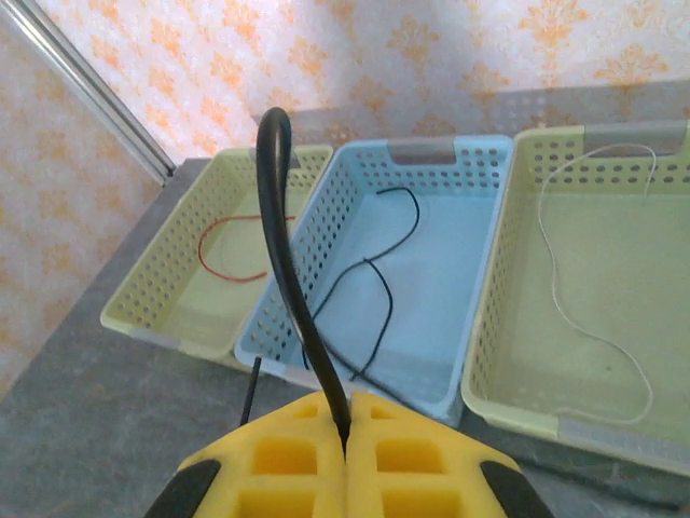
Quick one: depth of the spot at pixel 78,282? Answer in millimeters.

Maybe 745 mm.

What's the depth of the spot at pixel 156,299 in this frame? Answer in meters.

Maybe 0.55 m.

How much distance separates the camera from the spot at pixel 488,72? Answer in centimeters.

47 cm.

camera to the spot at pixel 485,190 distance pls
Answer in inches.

It's about 19 in away.

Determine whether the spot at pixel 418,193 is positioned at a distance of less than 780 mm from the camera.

Yes

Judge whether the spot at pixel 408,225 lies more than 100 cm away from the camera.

No

